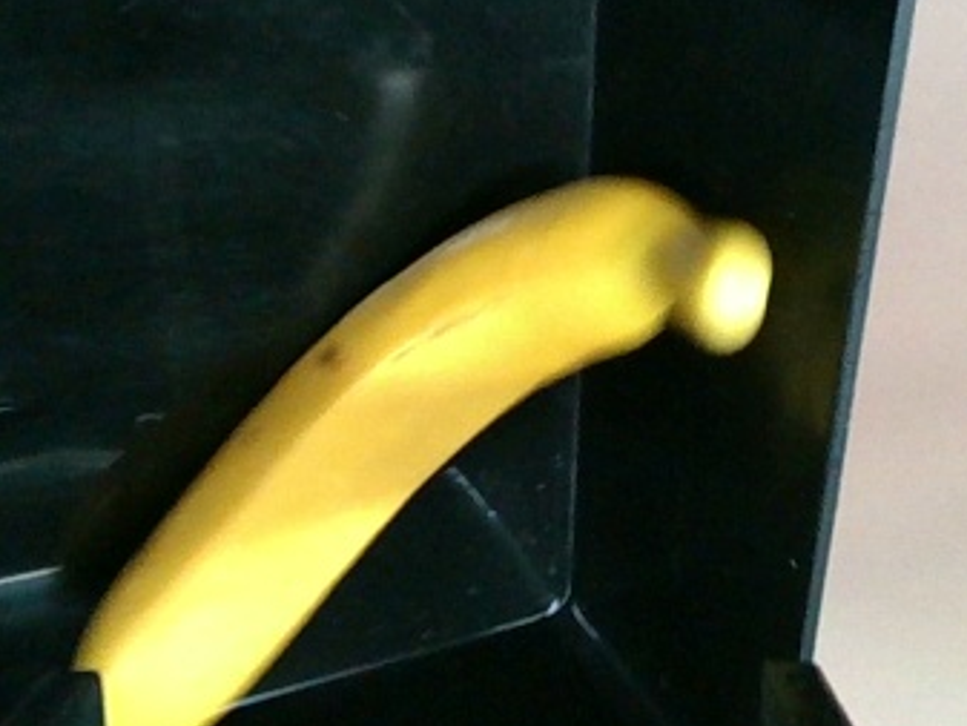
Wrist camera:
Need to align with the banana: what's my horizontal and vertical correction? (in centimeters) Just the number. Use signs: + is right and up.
+2.3, +5.3

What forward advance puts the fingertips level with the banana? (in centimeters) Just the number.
8.7

